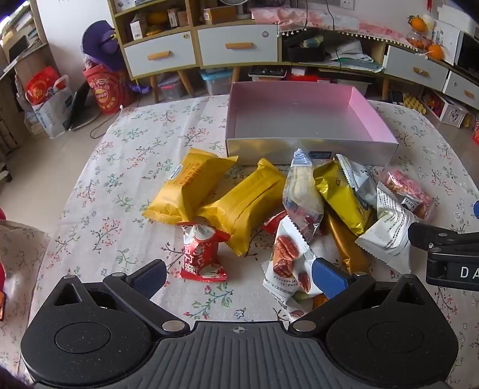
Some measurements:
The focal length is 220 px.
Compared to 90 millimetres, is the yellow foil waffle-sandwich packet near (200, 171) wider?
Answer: no
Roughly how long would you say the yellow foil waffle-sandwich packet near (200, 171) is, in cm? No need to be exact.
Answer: 10 centimetres
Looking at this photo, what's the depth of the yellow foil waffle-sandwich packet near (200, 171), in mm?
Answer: 251 millimetres
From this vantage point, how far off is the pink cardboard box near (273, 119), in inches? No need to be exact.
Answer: 14 inches
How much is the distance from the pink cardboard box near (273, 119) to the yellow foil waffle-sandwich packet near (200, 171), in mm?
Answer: 190 millimetres
